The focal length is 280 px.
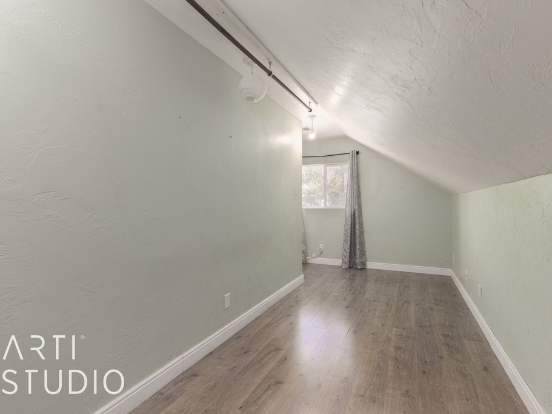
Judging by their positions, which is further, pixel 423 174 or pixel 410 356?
pixel 423 174

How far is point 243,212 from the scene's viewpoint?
8.58 feet

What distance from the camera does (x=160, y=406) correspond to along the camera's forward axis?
1602mm

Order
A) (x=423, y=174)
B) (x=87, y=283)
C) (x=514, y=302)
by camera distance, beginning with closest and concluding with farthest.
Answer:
(x=87, y=283) < (x=514, y=302) < (x=423, y=174)

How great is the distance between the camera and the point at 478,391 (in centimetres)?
162

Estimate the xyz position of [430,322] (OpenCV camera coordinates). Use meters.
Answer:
(1.46, 1.09, 2.61)

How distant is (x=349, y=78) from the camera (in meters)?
1.64

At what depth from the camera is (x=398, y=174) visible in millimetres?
4623

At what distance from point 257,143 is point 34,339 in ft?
7.15

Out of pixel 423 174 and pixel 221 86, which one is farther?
pixel 423 174

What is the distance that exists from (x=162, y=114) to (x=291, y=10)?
38.3 inches

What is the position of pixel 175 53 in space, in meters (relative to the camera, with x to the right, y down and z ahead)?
(-0.66, -1.01, 1.89)

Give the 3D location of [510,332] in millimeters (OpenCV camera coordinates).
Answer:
(1505, 804, 1752)

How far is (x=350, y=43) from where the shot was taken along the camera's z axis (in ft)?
4.10

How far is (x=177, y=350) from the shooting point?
189 centimetres

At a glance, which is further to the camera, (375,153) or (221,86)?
(375,153)

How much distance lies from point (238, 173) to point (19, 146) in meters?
1.54

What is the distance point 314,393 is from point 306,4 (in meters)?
2.02

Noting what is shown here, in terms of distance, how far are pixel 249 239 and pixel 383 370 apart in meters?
1.51

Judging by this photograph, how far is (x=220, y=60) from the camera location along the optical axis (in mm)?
2292

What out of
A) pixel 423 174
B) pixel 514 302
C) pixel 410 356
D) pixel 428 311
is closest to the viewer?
pixel 514 302

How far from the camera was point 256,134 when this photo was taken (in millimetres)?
2809

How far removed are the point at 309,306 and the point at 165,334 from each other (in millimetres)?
1709
